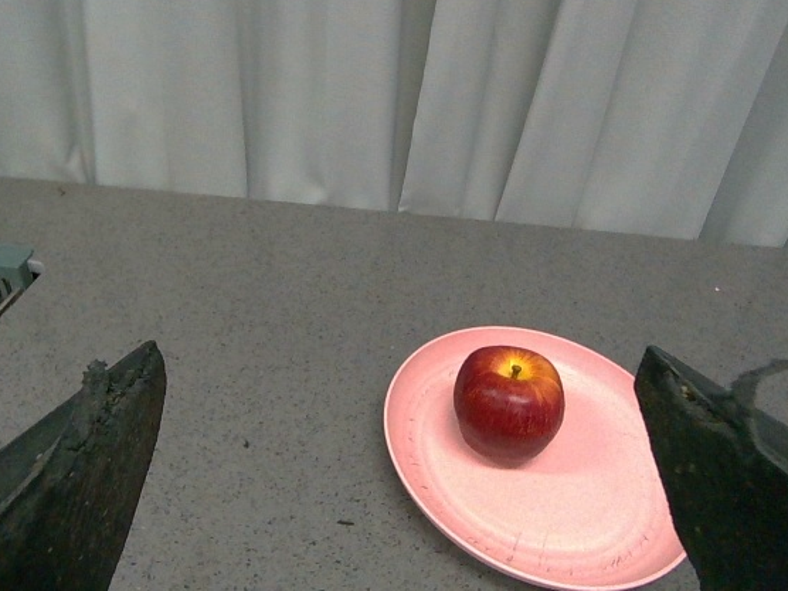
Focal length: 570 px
Operator: which way does the plate at (578, 519) move in the image to get to the apple, up or down?
Robot: Up
Operator: Keeping the camera still, which direction would the plate at (578, 519) have to move to be centred left-to-right in the image? Answer left or right.
Robot: Left
Operator: Name the horizontal side of the gripper, as seen in the picture, where the apple is.
Robot: Right
